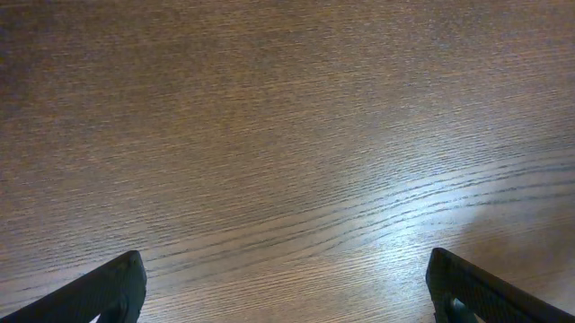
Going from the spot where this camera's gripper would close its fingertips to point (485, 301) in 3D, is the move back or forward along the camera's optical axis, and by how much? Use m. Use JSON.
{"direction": "back", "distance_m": 0.027}

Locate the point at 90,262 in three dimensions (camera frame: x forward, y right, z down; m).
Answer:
(0.177, -0.121, 0.061)

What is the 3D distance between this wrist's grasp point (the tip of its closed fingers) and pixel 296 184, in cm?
9.5

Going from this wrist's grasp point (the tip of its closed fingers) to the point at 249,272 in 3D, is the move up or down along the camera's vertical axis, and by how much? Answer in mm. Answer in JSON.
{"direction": "down", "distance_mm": 40}

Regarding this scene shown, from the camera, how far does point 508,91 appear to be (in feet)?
0.654

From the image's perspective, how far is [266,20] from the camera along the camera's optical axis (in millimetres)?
164

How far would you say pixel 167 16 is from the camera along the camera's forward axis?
0.155m

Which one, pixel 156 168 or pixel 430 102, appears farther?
pixel 430 102

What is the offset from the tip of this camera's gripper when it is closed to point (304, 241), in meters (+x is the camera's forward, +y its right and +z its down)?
(0.103, 0.011, 0.020)

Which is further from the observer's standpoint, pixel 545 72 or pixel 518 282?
pixel 518 282

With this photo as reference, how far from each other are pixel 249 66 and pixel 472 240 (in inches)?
8.17

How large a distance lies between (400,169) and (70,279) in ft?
0.725

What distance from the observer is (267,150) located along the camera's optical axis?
180mm

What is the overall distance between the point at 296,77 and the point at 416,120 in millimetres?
86

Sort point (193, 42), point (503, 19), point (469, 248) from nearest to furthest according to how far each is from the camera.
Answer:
point (193, 42), point (503, 19), point (469, 248)

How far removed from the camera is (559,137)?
0.705ft

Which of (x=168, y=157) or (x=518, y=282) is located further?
(x=518, y=282)

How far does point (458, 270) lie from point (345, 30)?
0.470 feet

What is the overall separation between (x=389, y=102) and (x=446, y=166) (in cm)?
6.4

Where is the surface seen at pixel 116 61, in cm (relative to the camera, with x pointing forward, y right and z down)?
(15.5, -9.3, -5.4)

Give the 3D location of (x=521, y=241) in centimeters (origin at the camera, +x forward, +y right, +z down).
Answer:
(23.1, 18.7, 6.4)

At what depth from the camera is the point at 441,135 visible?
19.8 cm

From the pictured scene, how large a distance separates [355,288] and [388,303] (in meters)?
0.033

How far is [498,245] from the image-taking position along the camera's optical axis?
228 millimetres

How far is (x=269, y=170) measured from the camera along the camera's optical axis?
0.600 ft

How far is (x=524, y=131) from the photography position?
20.8 cm

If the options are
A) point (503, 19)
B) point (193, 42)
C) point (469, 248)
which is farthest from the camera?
point (469, 248)
